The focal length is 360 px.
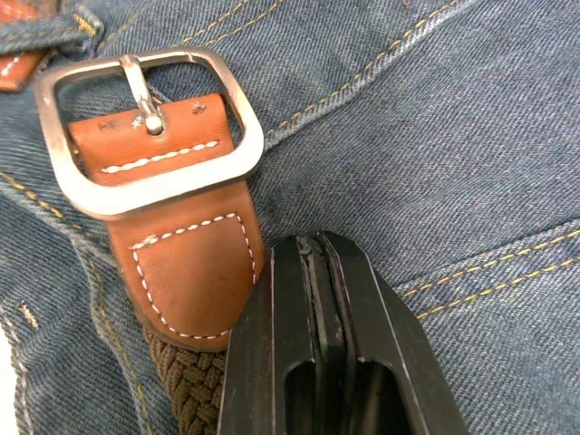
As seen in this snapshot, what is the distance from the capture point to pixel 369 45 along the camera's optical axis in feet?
0.338

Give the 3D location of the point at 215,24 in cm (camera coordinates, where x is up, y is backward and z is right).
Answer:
(5.7, -10.8, -2.2)

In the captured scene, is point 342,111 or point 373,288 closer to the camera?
point 373,288

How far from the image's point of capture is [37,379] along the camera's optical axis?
8.6 cm

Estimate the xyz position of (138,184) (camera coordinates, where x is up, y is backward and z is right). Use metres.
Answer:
(0.007, -0.084, -0.035)

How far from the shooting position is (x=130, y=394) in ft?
0.274

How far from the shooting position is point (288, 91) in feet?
0.338

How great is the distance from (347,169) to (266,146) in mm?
23

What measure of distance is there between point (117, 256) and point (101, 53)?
0.214 feet

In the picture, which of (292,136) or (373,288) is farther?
(292,136)

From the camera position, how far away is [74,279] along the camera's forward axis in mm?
90

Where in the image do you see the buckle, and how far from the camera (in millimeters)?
(149, 126), 89 millimeters

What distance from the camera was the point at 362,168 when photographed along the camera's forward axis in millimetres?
98

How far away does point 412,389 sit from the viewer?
0.173 ft

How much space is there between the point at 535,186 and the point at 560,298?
29mm

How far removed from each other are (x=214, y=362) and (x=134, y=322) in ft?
0.077

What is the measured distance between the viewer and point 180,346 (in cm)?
8.1
